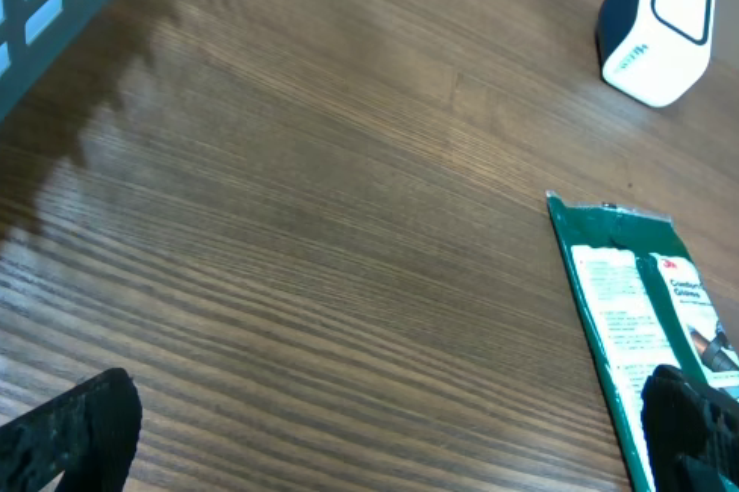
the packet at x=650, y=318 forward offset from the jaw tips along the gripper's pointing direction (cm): 20
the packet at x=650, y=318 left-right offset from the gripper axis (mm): 177 to the right
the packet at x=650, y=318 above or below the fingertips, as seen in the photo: above
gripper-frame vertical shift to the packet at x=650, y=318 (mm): 136 down
